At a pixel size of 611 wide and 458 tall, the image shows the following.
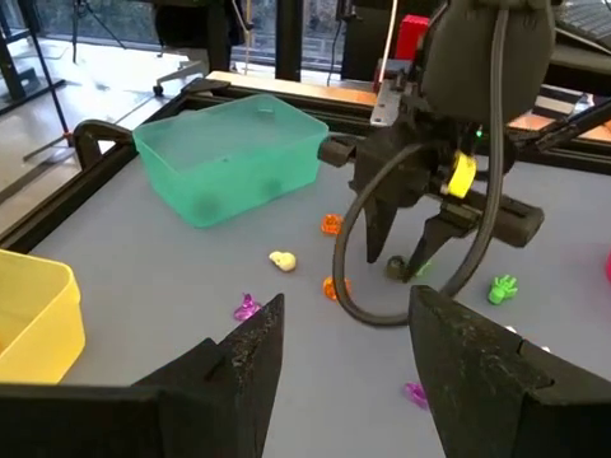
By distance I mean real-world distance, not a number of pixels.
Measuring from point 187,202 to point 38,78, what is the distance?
3184 millimetres

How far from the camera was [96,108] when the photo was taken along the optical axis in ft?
8.62

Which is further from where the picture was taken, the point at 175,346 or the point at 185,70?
the point at 185,70

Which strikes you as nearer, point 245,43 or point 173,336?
point 173,336

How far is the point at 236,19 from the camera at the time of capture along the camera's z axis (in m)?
2.10

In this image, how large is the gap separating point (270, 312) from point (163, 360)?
246 millimetres

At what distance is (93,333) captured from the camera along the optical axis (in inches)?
12.22

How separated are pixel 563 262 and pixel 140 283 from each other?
15.84 inches

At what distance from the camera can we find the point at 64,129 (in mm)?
2326

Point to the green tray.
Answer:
(228, 155)

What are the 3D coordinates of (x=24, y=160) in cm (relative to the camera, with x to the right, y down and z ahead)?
(-144.7, -35.1, 208.4)

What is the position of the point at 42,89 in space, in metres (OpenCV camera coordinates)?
(-1.776, -0.941, 2.738)

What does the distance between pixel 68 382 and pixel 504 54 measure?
336 millimetres

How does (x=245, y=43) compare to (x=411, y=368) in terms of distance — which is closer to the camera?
(x=411, y=368)

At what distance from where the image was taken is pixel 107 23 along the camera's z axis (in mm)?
3191

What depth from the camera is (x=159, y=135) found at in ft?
1.49

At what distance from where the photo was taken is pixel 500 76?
0.21 metres

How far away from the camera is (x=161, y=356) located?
30.0 cm
